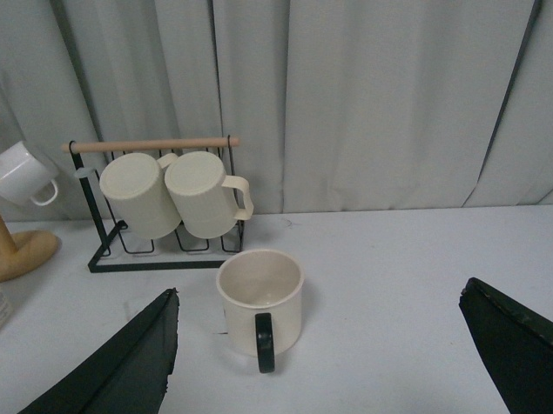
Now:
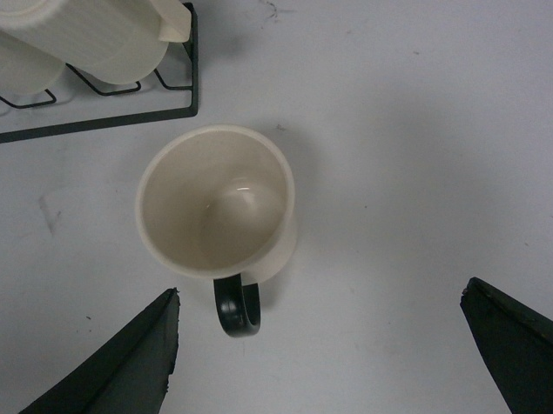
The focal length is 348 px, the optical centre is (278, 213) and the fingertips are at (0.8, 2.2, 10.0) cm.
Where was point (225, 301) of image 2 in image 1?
[260, 331]
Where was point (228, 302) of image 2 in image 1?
[262, 332]
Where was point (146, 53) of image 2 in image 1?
[225, 222]
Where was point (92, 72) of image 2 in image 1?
[191, 228]
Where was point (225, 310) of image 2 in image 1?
[260, 338]
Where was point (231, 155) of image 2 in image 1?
[266, 271]
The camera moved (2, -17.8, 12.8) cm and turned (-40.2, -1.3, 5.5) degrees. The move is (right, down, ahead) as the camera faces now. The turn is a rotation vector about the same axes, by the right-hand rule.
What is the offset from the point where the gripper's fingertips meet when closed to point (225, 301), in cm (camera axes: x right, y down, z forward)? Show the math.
Same point in image 1: (260, 331)
Lens distortion: small
Without the rotation = (260, 331) rotated by (40.2, 1.3, -5.5) degrees = (267, 77)
Shift in y = 77 − 301 = -224 px
Pixels from centre = 77 − 213 = -136 px
Depth = (focal length × move down − pixels from centre × move ahead) / shift = (348 × (-17.8) − (-136) × 12.8) / (-224) = (-6194.4 − (-1740.8)) / (-224) = -4453.6 / (-224) = 19.9 cm
Right of the camera = (x − centre x) × depth / focal length = (225 − 278) × 19.9 / 348 = -3.0 cm
Down from the camera = (y − centre y) × depth / focal length = (301 − 213) × 19.9 / 348 = 5.0 cm
Offset = (right, down, depth) − fingertips = (-3.0, 5.0, 19.9) − (0.8, 2.2, 10.0) = (-3.8, 2.8, 9.9) cm
Would closing now pinch that exact spot? no
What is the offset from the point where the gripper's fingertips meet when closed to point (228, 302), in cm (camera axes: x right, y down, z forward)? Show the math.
Same point in image 1: (262, 332)
Lens distortion: small
Without the rotation = (262, 332) rotated by (40.2, 1.3, -5.5) degrees = (269, 78)
Shift in y = 78 − 302 = -224 px
Pixels from centre = 78 − 213 = -135 px
Depth = (focal length × move down − pixels from centre × move ahead) / shift = (348 × (-17.8) − (-135) × 12.8) / (-224) = (-6194.4 − (-1728)) / (-224) = -4466.4 / (-224) = 19.9 cm
Right of the camera = (x − centre x) × depth / focal length = (228 − 278) × 19.9 / 348 = -2.9 cm
Down from the camera = (y − centre y) × depth / focal length = (302 − 213) × 19.9 / 348 = 5.1 cm
Offset = (right, down, depth) − fingertips = (-2.9, 5.1, 19.9) − (0.8, 2.2, 10.0) = (-3.7, 2.9, 9.9) cm
Would closing now pinch that exact spot? no
